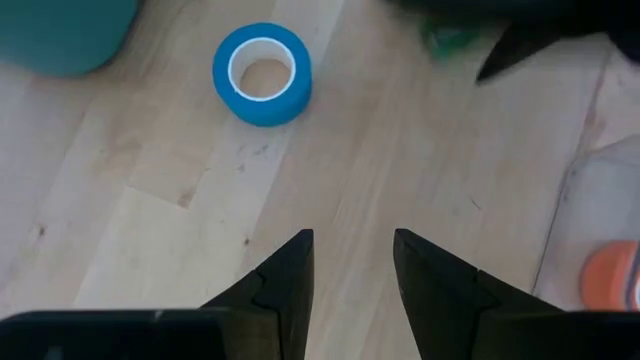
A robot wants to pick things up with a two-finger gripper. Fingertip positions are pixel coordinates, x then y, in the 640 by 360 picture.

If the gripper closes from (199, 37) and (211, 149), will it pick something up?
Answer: No

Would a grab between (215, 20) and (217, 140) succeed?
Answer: No

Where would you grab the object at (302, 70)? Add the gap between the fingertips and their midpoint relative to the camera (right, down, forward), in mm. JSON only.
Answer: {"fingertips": [[208, 104], [323, 59]], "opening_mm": 84, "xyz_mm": [-39, -69, 221]}

